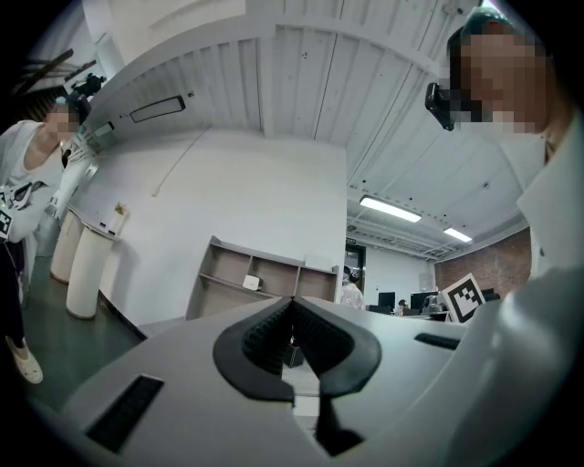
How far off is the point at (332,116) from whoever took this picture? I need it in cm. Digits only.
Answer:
128.5
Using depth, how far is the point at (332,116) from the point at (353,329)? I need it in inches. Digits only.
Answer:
74.9
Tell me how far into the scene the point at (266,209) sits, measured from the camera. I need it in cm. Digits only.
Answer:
113.3
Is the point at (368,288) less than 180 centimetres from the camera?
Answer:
No.
